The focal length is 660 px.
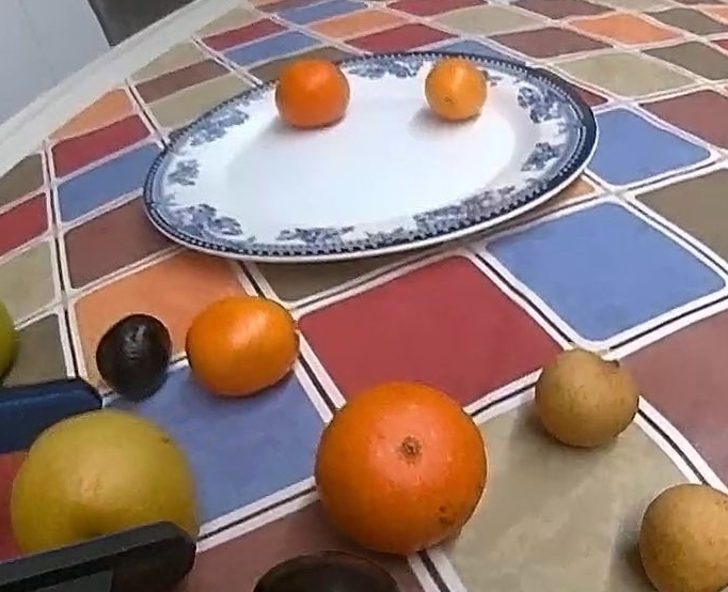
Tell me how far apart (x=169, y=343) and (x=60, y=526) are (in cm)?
9.4

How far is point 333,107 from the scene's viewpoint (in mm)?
346

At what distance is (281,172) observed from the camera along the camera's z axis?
0.318 m

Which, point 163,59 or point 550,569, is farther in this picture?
point 163,59

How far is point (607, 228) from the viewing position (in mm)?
250

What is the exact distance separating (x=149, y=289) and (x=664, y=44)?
1.280 feet

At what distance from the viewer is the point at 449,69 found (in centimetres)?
32.5

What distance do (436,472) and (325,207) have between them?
166 mm

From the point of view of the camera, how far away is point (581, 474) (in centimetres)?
16.5

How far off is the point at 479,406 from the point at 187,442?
9.0cm

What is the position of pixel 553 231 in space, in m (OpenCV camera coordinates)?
(0.074, -0.027, 0.252)

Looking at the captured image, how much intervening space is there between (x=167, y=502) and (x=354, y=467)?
0.143 ft

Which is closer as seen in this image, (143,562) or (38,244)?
(143,562)

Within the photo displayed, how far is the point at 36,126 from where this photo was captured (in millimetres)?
493

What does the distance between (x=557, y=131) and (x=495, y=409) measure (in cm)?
16.3

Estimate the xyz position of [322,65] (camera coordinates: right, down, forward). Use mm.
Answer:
(-21, -127, 345)

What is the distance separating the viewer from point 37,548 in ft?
0.416

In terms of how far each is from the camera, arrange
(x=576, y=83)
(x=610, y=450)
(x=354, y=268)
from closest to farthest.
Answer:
(x=610, y=450) < (x=354, y=268) < (x=576, y=83)

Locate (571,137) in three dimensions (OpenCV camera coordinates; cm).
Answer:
(9.3, -7.5, 28.4)

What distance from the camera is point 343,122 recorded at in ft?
1.160

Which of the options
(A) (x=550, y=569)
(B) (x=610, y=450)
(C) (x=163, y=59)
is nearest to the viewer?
(A) (x=550, y=569)

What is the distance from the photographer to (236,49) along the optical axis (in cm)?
53.0

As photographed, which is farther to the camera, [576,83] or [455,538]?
[576,83]
